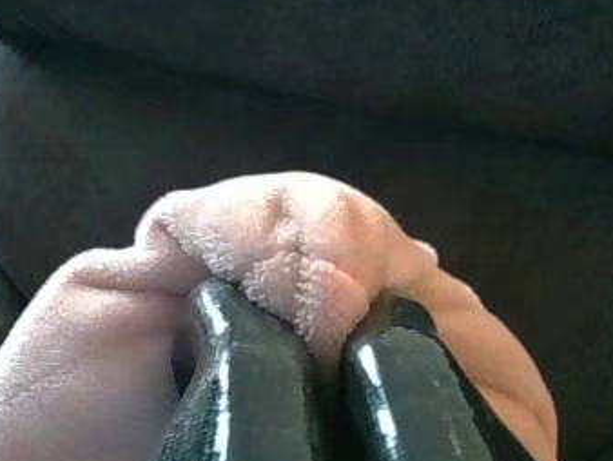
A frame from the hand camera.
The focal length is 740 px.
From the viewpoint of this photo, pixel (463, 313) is 113 mm away.
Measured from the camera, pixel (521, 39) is 374 mm away.
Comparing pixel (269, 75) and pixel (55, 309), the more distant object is pixel (269, 75).
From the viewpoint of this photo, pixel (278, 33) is 420 mm away.
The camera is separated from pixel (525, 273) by 411 mm.
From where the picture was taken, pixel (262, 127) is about 452 mm away.
